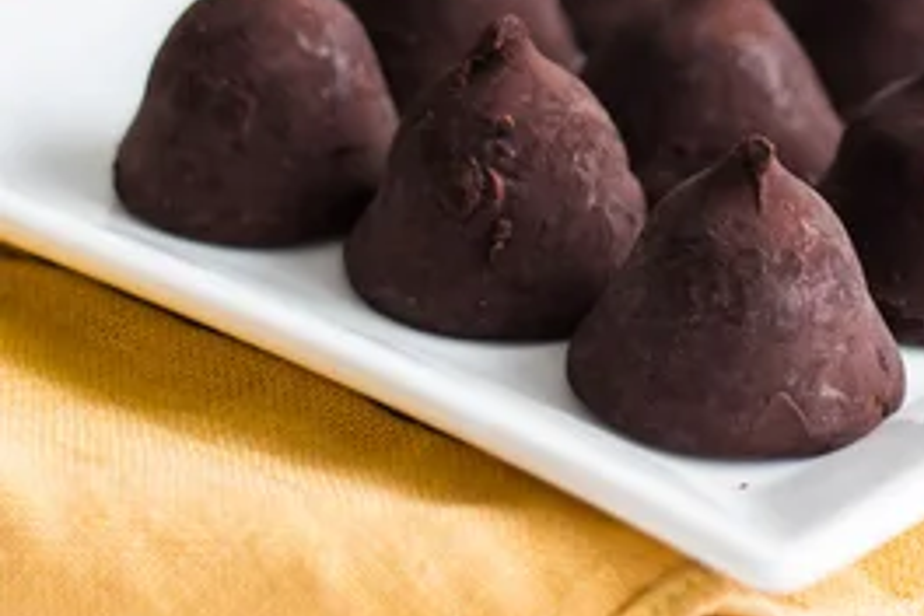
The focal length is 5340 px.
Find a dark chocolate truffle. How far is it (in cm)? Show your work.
Location: (740, 323)
Edge pixels: (568, 365), (866, 295)
Size in the image = √((866 - 568)² + (365 - 295)²) = 306 px
Actual size ≈ 3.0 cm
Depth = focal length · actual size / size in the image = 5340 · 3.0 / 306 = 52.4 cm
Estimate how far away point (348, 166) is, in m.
0.561
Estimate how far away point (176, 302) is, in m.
0.535
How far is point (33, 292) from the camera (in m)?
0.553
